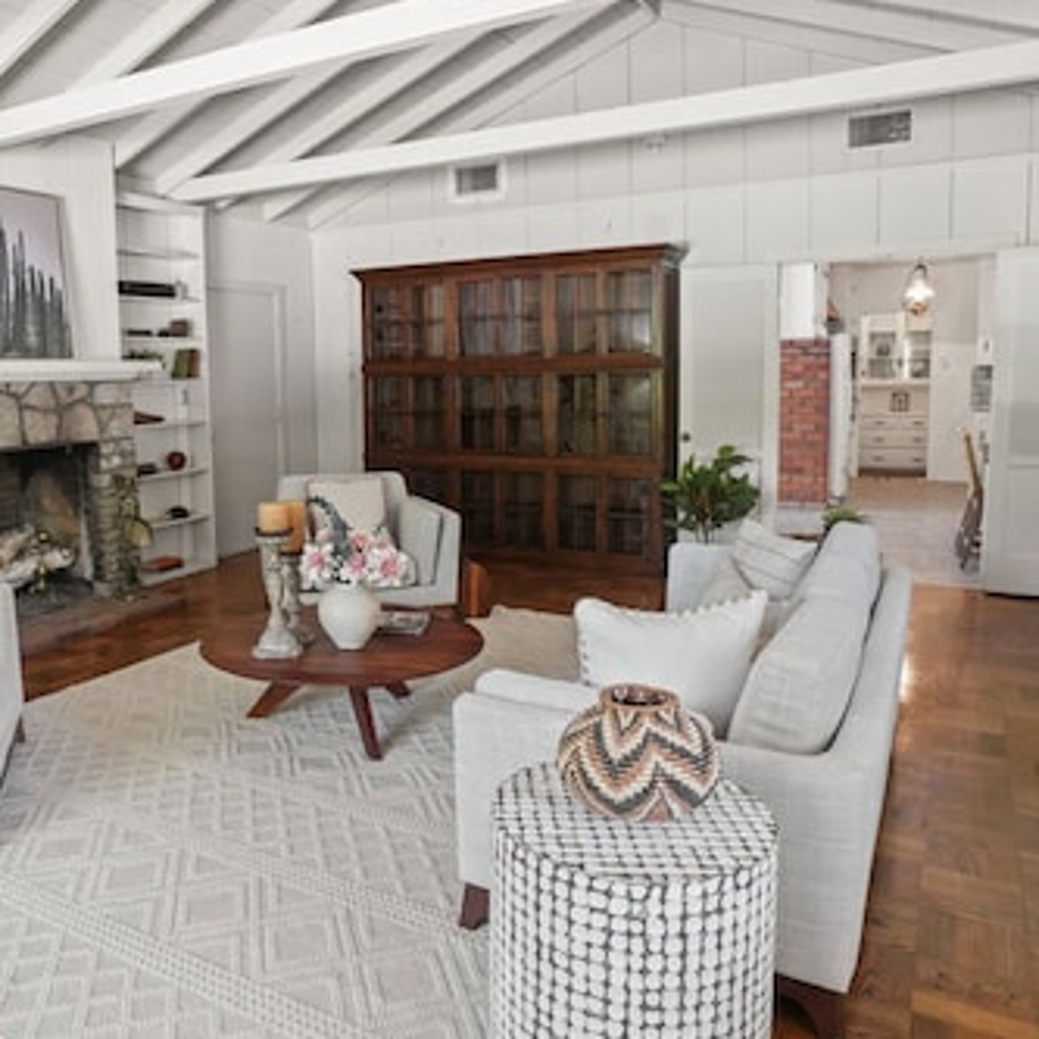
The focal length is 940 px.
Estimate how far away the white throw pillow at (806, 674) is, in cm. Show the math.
Opposite edges: (830, 594), (777, 752)
Real span ≈ 35.1 cm
Span in the image = √((830 − 777)² + (752 − 594)²) = 167 px
Distance = focal length × real span / span in the image = 940 × 35.1 / 167 = 197.6 cm
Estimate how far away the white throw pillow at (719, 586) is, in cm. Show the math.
Opposite edges: (695, 606), (751, 591)
Real span ≈ 16.9 cm
Span in the image = √((751 − 695)² + (606 − 591)²) = 58 px
Distance = focal length × real span / span in the image = 940 × 16.9 / 58 = 273.9 cm
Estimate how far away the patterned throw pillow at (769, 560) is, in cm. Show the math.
Opposite edges: (731, 544), (808, 569)
Real span ≈ 27.8 cm
Span in the image = √((808 − 731)² + (569 − 544)²) = 81 px
Distance = focal length × real span / span in the image = 940 × 27.8 / 81 = 322.6 cm
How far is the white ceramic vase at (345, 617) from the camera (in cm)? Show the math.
Opposite edges: (349, 583), (349, 651)
Real span ≈ 24.5 cm
Span in the image = 651 − 583 = 68 px
Distance = focal length × real span / span in the image = 940 × 24.5 / 68 = 338.7 cm
